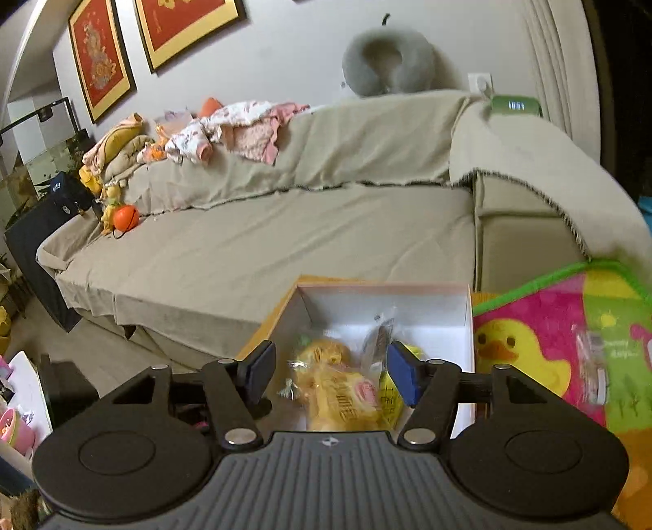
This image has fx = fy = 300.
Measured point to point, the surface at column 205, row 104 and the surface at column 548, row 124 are 1.392 meters apart.
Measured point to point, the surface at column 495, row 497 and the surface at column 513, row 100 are 0.949 meters apart.
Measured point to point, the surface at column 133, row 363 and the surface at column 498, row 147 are 1.522 meters apart.
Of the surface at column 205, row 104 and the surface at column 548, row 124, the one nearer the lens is the surface at column 548, row 124.
